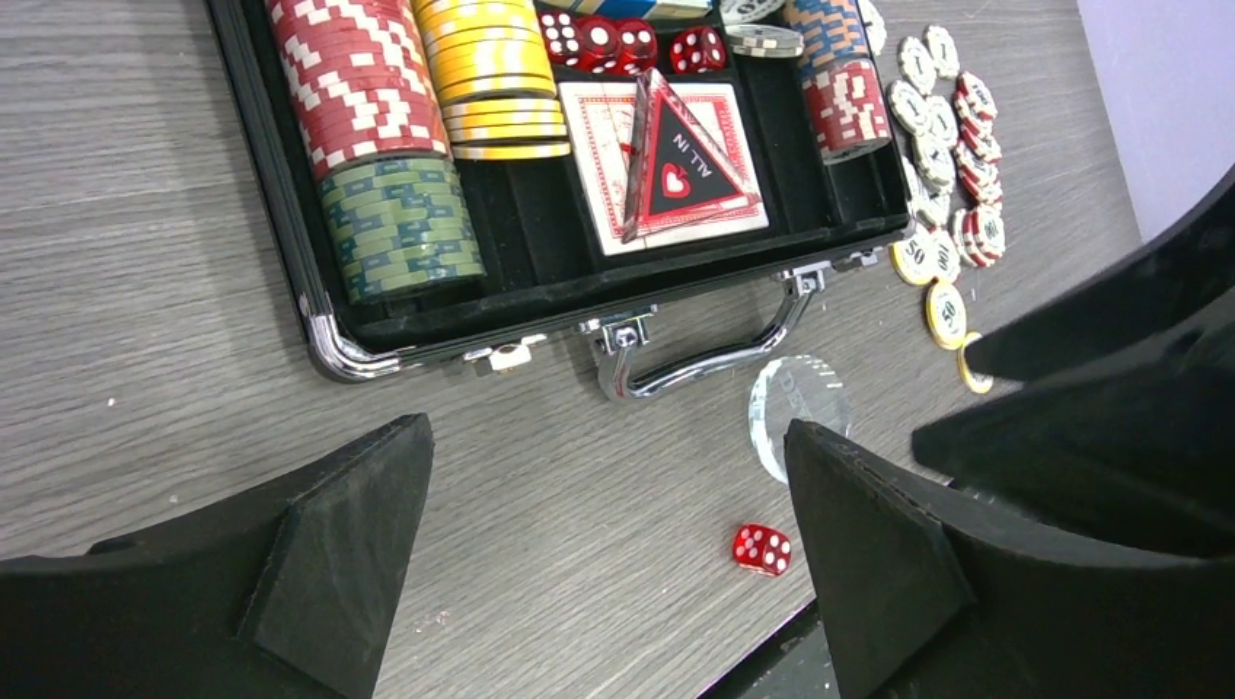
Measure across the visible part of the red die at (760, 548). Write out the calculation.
Actual size ≈ 2.4 cm
Edge pixels: (734, 540), (790, 557)
Apparent size = √((790 - 734)² + (557 - 540)²) = 59 px
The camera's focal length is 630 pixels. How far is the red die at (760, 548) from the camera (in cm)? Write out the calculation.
Depth = focal length × actual size / apparent size = 630 × 2.4 / 59 = 25.6 cm
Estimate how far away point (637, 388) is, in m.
0.249
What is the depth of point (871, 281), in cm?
36.0
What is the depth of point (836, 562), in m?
0.112
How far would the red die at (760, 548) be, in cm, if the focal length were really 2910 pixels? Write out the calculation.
Depth = focal length × actual size / apparent size = 2910 × 2.4 / 59 = 118.4 cm
